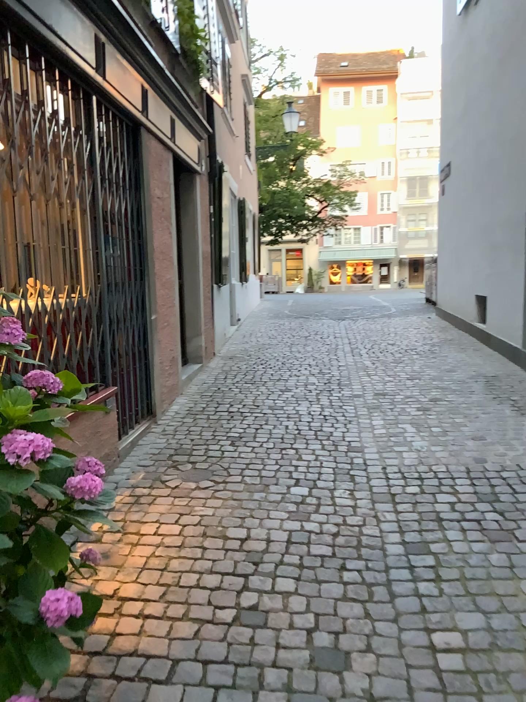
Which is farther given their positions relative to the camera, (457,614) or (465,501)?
(465,501)

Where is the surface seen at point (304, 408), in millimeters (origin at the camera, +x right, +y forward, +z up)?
(341, 4699, -527)

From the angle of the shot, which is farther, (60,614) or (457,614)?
(457,614)

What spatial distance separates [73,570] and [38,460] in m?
0.34

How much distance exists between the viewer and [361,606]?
2127mm

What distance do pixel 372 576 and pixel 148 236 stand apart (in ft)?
9.30

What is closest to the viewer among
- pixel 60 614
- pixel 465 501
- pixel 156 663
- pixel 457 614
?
pixel 60 614

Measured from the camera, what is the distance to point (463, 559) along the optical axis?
2.39m

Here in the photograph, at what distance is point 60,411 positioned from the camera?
1.51 meters

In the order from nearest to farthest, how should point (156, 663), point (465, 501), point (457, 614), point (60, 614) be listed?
point (60, 614) < point (156, 663) < point (457, 614) < point (465, 501)

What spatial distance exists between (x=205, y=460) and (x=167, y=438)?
50 centimetres

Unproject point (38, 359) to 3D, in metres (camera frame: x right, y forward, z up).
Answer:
(-1.03, 2.68, -0.07)

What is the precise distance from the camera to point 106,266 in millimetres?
3518

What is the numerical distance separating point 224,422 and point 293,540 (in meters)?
1.84

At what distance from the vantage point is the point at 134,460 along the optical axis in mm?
3523

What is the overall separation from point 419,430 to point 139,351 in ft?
6.67

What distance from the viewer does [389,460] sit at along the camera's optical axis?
351cm

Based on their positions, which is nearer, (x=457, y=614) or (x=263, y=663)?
(x=263, y=663)

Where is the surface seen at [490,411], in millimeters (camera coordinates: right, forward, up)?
(1717, 4371, -511)

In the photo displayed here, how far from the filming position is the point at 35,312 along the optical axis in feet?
8.70

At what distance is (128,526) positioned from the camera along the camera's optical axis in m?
2.68

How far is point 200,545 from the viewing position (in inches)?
99.7

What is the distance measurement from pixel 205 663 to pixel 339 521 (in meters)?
1.11
